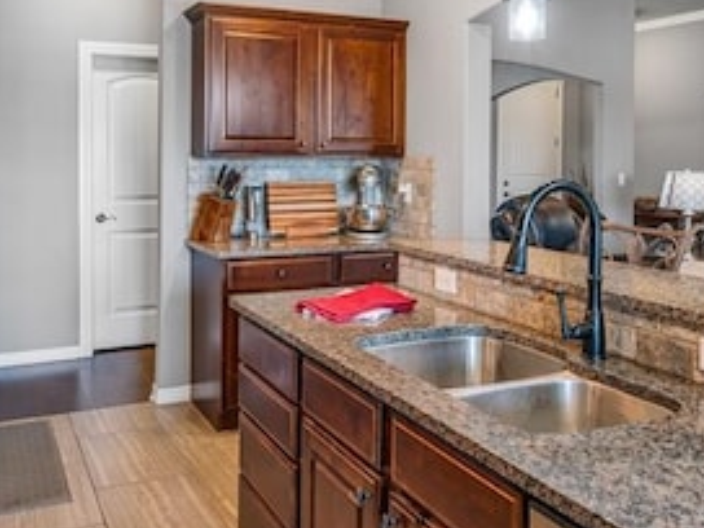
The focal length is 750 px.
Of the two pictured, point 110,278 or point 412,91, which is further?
point 110,278

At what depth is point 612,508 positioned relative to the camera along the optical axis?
47.5 inches

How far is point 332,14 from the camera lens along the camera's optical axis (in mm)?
4374

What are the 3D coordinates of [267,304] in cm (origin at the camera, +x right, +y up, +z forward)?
(-29, -12, 265)

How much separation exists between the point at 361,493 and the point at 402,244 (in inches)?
52.0

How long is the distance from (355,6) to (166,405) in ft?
8.79

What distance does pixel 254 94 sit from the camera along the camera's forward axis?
4.08 m

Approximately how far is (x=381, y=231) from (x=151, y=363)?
1.93 meters

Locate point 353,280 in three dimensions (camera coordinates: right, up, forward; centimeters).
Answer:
(0, -7, 414)

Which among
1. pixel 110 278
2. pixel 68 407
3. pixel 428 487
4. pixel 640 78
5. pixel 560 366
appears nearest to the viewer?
pixel 428 487

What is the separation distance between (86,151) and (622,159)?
4272 millimetres

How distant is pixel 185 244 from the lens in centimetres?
433

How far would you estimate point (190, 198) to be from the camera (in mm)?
4315

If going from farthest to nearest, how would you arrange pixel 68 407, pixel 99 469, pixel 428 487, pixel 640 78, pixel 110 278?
pixel 640 78 > pixel 110 278 > pixel 68 407 > pixel 99 469 > pixel 428 487

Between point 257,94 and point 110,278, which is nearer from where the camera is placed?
point 257,94

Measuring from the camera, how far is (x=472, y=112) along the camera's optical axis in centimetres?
410

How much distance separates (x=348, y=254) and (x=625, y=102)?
137 inches

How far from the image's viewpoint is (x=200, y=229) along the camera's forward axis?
4.24 m

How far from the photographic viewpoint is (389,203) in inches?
186

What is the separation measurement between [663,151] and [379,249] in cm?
605

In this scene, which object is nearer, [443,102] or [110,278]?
[443,102]

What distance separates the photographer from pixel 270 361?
7.97 ft

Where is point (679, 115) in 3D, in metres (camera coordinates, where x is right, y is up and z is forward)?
(3.74, 1.74, 8.63)
